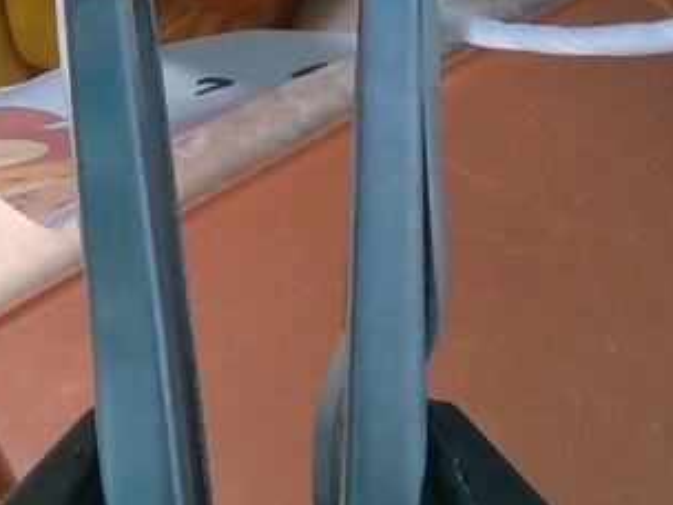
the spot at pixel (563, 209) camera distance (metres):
0.406
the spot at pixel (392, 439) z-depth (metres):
0.082
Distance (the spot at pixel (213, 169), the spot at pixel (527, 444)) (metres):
0.183
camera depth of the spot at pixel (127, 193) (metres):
0.084
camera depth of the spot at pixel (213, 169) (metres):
0.378
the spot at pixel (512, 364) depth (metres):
0.400
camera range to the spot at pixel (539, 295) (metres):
0.403
